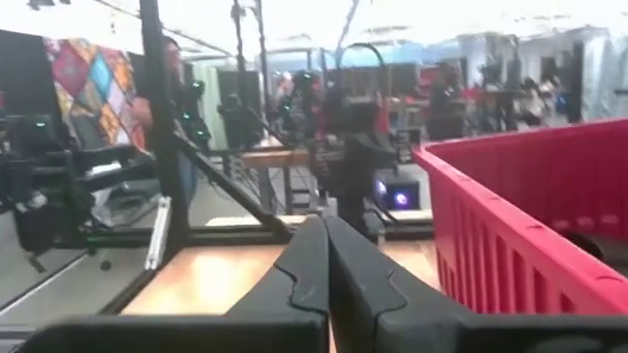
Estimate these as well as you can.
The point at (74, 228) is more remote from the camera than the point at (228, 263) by 0.11 m.
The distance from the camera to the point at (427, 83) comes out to 5.10 m.
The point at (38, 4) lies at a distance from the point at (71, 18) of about 0.28 m.
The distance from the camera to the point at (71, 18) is 3.58 m.
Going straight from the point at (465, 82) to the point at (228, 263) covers 5.09 m.
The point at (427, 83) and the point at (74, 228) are 4.91 m apart.
